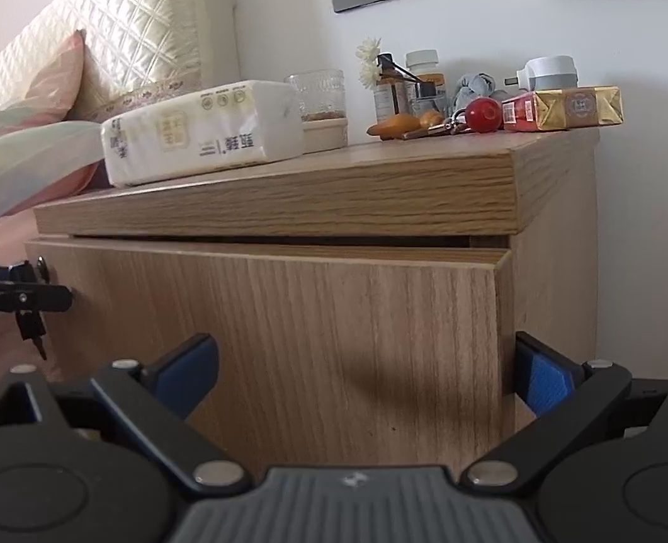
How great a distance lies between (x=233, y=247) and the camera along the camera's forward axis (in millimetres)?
170

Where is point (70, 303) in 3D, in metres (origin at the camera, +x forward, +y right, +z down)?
(0.294, -0.187, 0.026)

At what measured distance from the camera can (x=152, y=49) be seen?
2.127 feet

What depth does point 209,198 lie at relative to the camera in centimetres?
18.1

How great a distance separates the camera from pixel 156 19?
25.03 inches

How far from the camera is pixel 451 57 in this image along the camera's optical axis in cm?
57.0

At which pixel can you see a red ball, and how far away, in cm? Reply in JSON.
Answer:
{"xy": [482, 114], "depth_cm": 34.6}

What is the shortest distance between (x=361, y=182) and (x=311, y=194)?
17mm

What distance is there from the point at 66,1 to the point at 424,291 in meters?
1.06

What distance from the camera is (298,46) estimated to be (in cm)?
67.4

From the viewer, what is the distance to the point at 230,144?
11.56 inches

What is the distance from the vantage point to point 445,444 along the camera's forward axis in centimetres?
12.6

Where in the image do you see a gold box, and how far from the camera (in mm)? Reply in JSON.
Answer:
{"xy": [579, 107], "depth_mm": 212}

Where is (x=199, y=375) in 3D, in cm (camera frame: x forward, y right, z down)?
(11.8, -3.5, 2.8)

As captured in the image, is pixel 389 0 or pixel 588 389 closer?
pixel 588 389

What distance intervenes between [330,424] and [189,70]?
2.134ft

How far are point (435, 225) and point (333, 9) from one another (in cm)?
61.9

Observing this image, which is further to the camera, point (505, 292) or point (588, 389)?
point (505, 292)

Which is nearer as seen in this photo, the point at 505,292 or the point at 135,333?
the point at 505,292
